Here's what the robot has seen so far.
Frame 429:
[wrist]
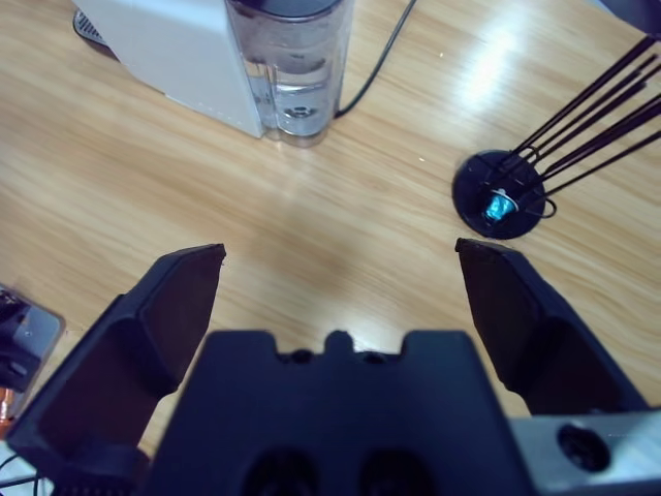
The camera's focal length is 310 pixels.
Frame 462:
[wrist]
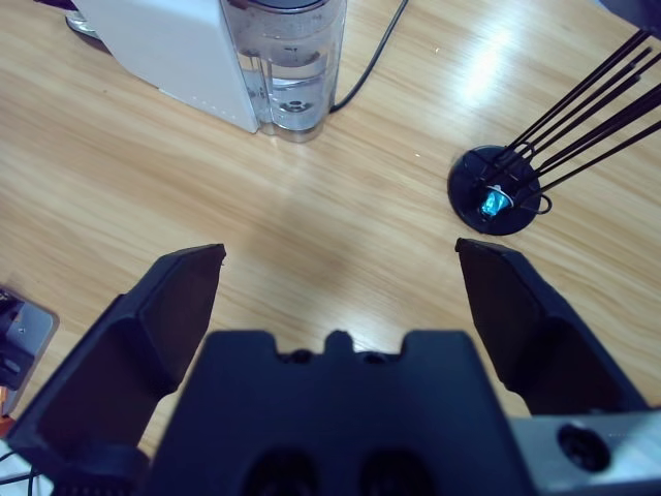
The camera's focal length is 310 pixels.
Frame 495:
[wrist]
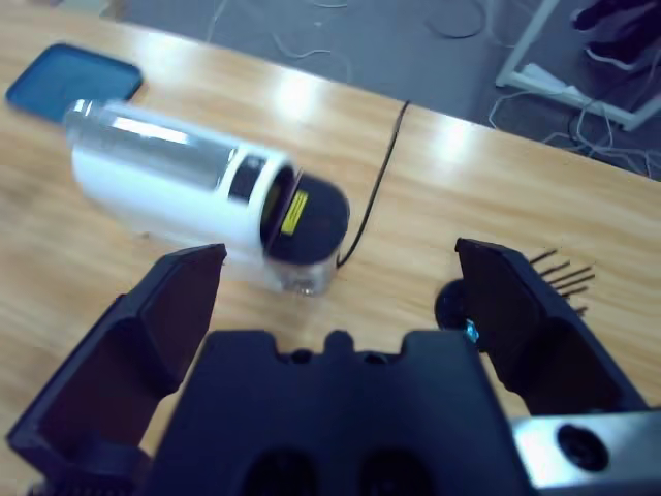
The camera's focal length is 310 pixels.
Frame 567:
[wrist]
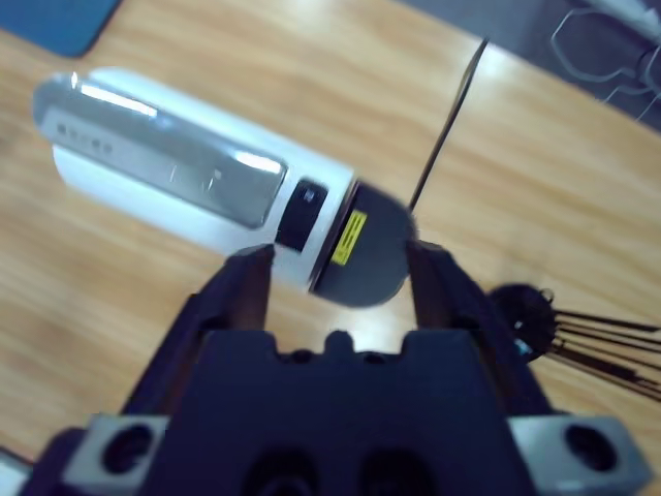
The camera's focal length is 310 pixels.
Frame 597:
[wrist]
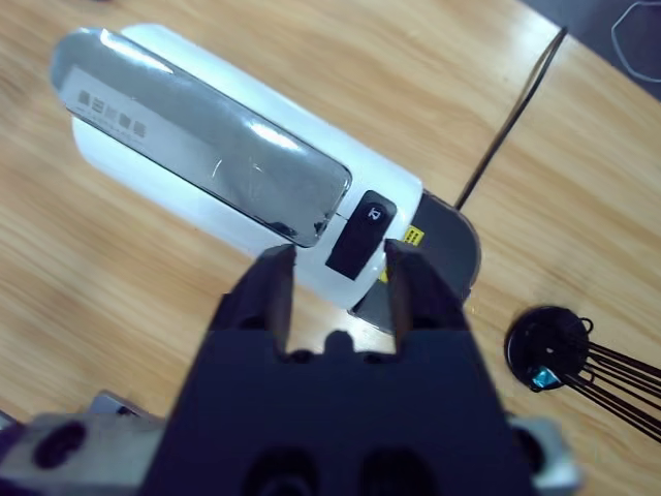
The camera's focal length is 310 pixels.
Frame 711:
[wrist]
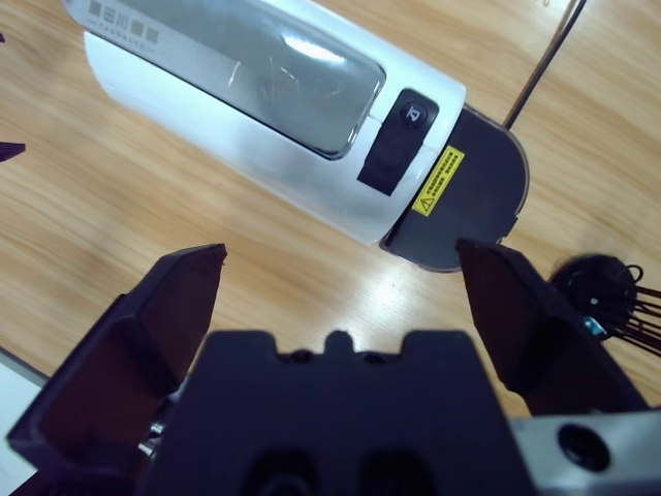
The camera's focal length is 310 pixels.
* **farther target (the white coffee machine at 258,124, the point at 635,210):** point at 635,210
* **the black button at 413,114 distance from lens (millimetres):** 144
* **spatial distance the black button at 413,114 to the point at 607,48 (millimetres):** 369
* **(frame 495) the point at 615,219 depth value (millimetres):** 520
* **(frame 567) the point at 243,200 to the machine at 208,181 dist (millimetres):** 25
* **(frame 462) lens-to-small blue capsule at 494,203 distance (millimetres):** 326
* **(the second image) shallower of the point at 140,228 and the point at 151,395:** point at 151,395
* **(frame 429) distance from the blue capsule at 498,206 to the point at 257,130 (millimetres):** 274
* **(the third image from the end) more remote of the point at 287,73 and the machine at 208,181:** point at 287,73
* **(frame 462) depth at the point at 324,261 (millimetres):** 340
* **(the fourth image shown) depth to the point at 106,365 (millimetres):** 400
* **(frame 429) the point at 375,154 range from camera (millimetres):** 367
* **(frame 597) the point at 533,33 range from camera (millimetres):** 372
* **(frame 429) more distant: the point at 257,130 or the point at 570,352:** point at 257,130
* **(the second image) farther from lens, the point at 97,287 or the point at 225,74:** point at 97,287
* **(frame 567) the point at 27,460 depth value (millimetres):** 391
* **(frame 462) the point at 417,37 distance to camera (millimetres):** 393
